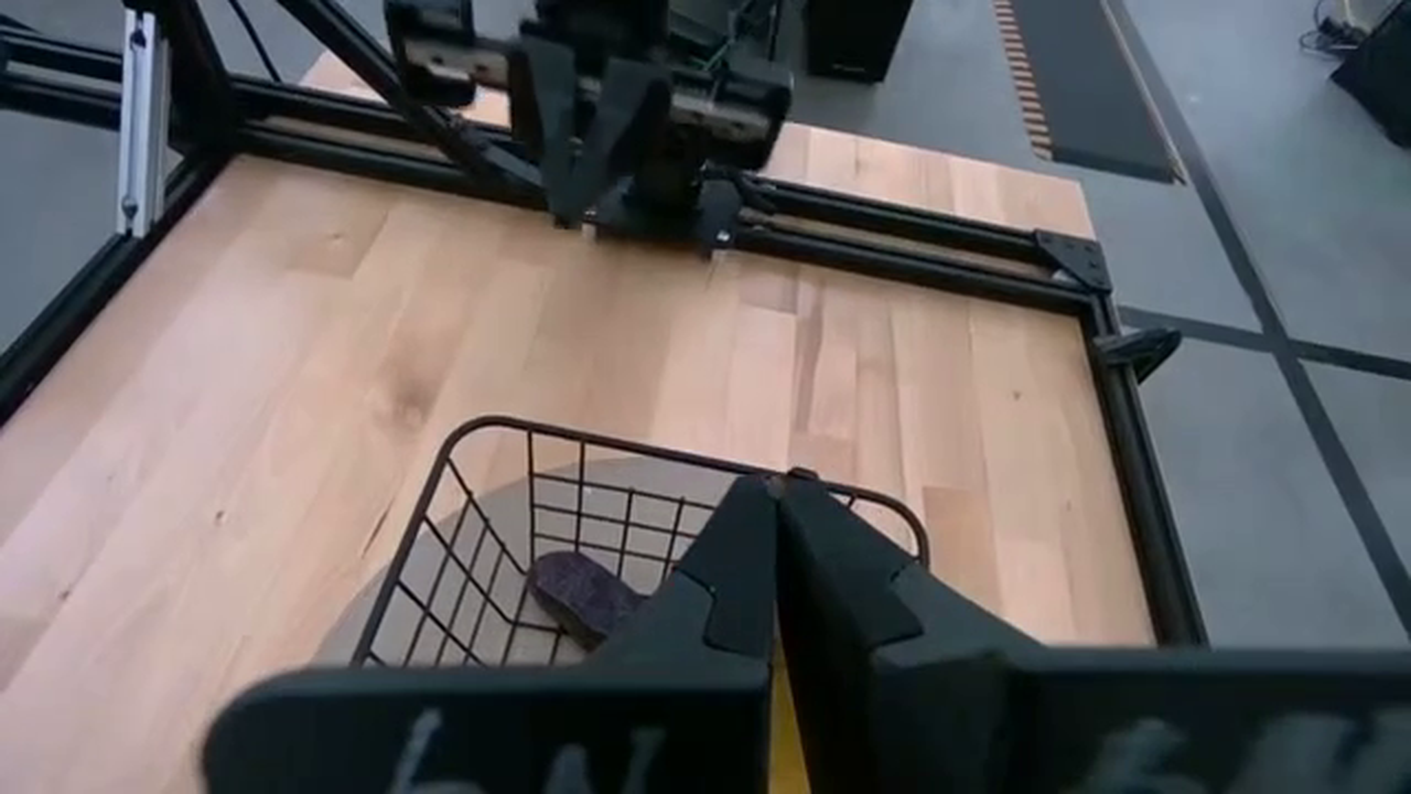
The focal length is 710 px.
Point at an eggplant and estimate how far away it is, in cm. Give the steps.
Position in the image: (578, 585)
Edge pixels: (555, 618), (604, 567)
Span in the image = sqrt((604 - 555)**2 + (618 - 567)**2) = 71 px
Actual span ~ 3.8 cm
Depth = focal length * actual span / span in the image = 710 * 3.8 / 71 = 38.0 cm
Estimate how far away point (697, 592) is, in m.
0.069
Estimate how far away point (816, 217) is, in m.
0.642
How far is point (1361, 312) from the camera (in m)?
2.409
